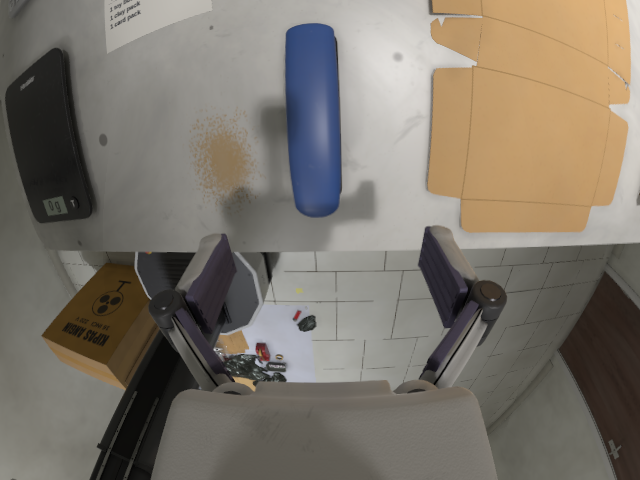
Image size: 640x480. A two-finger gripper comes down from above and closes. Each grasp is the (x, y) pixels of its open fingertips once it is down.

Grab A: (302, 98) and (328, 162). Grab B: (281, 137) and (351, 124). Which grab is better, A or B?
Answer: B

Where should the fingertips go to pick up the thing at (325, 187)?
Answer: [[276, 119], [354, 116]]

